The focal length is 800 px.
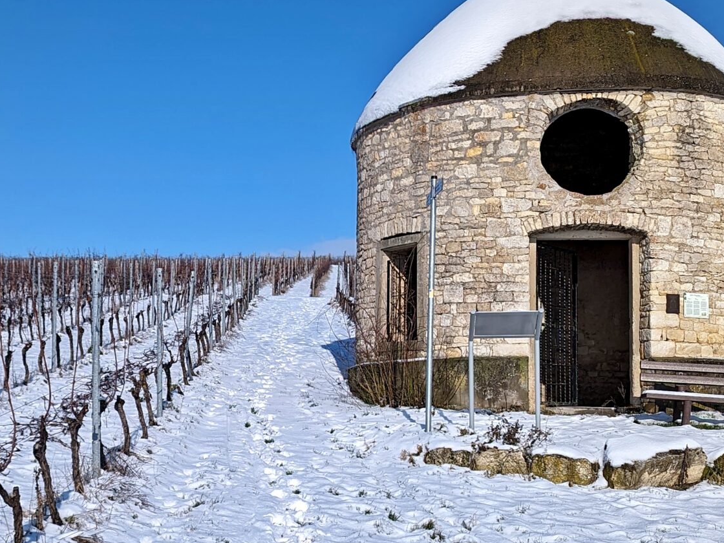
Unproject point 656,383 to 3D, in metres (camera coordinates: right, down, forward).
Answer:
(3.72, 1.52, 11.42)

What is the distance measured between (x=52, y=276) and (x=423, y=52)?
1812cm

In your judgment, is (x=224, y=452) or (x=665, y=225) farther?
(x=665, y=225)

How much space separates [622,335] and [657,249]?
3.54 metres

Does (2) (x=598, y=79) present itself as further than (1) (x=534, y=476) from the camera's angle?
Yes

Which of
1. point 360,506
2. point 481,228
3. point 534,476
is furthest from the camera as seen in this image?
point 481,228

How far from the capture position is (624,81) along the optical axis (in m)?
11.7

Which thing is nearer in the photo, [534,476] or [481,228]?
[534,476]

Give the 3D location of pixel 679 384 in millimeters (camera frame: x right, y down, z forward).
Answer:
(4000, 1525, 11440)

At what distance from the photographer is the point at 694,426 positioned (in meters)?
10.2

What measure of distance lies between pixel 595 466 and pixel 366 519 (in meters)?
2.76

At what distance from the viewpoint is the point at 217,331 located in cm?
2141

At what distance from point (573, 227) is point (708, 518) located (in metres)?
5.00

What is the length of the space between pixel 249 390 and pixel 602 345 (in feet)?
20.2

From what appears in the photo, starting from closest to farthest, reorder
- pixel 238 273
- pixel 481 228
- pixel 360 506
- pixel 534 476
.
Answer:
pixel 360 506
pixel 534 476
pixel 481 228
pixel 238 273

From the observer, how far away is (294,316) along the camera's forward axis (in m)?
29.5

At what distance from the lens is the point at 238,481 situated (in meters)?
8.24

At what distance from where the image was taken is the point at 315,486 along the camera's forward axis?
8068 mm

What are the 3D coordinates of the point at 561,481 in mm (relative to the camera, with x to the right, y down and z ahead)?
(1971, 2164, 8611)

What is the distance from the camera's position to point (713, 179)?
12.1 m

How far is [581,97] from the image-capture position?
11.7 meters

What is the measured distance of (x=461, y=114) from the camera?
11.8 meters

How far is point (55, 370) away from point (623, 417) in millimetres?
10231
